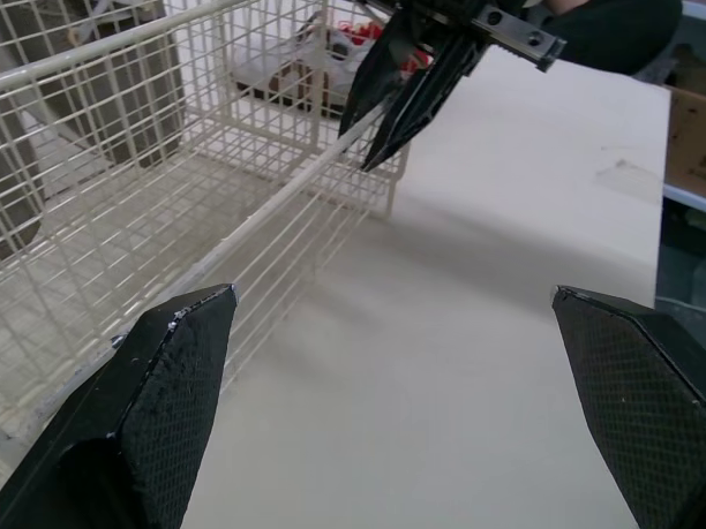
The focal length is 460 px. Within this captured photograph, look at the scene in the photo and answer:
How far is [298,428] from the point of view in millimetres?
212

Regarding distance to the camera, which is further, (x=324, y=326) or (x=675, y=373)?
(x=324, y=326)

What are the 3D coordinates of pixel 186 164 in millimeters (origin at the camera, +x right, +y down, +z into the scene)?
(-127, -77, 347)

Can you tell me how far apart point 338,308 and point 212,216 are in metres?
0.112

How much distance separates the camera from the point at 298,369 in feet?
0.768

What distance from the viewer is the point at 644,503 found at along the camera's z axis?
0.069m

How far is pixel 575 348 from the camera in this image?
9.2cm

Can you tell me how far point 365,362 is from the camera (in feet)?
0.792

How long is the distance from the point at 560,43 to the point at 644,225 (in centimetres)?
23.5

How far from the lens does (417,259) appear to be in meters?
0.302

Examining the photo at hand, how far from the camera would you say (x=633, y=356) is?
0.235ft

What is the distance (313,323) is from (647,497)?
0.199m

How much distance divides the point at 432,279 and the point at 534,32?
14.9 centimetres

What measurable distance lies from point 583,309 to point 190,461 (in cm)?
7.6

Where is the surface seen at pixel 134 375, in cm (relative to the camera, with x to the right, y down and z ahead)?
(-3.0, 1.5, 6.2)

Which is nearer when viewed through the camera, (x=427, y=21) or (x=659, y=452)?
(x=659, y=452)

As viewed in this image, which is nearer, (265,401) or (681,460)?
(681,460)

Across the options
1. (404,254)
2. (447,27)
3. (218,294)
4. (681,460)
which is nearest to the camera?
(681,460)

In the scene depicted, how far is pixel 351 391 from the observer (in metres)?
0.229

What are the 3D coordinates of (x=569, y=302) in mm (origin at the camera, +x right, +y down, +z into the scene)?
(44, 8, 93)

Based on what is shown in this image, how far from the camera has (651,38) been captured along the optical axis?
31.77 inches

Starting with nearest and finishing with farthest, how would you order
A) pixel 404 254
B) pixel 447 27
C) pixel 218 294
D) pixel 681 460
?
1. pixel 681 460
2. pixel 218 294
3. pixel 447 27
4. pixel 404 254

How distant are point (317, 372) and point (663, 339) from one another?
0.600 ft
